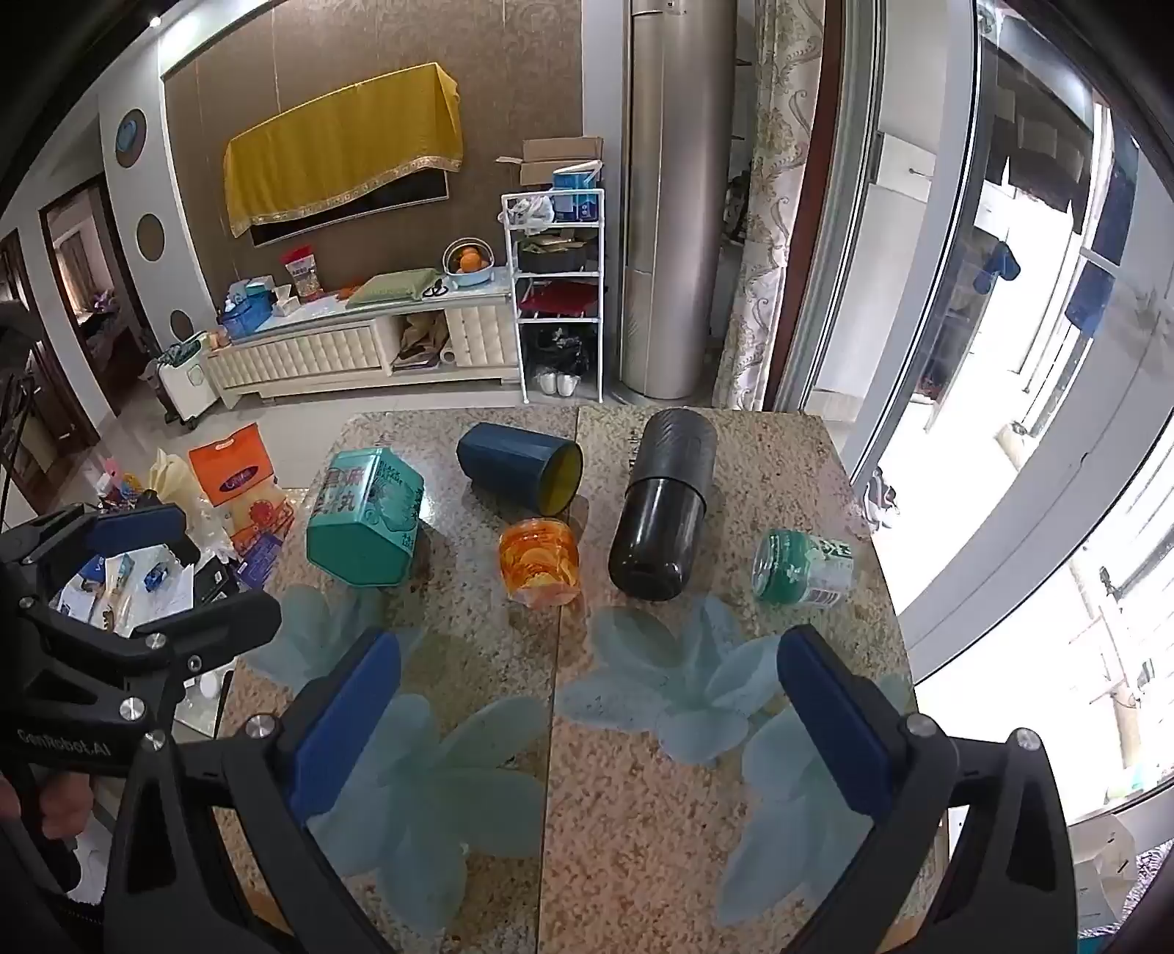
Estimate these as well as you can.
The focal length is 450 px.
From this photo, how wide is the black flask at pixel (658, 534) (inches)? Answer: 3 in
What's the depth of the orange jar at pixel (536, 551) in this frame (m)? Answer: 0.35 m
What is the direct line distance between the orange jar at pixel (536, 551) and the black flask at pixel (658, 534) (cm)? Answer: 10 cm
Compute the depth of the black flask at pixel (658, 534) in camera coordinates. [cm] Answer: 35 cm
